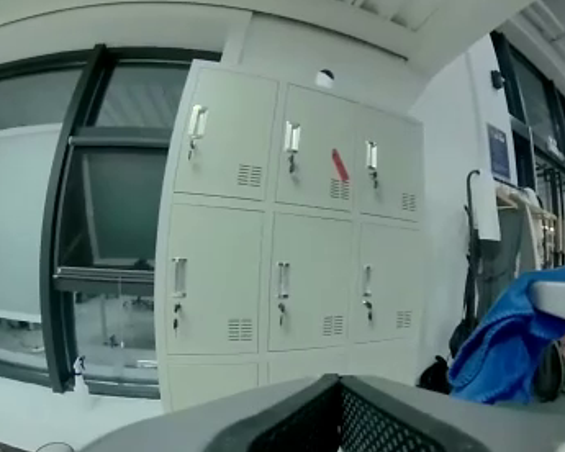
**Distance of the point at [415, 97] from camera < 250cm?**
yep

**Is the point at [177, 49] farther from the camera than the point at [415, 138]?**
yep

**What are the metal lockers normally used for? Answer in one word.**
Storage

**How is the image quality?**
Slightly soft, with wide-angle distortion

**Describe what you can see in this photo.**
A bank of pale metal lockers with handles and keys stands against a wall, next to dark-framed windows. A bright blue cloth is draped over something on the right, with other items hanging along the wall behind it. Part of a gripper with dark mesh pads shows at the bottom edge.

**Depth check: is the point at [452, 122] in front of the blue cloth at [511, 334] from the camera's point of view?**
nope

